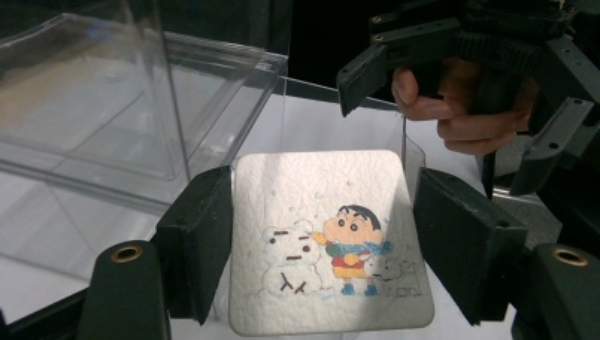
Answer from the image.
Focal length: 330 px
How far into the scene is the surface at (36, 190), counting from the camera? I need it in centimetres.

15.3 cm

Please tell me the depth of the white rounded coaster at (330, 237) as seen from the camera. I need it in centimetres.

8.7 cm

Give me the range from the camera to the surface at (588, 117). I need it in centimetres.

12.7 cm

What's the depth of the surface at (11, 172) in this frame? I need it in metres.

0.141 m

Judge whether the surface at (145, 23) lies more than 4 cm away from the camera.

yes

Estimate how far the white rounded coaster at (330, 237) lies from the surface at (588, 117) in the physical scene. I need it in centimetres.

11.9 cm

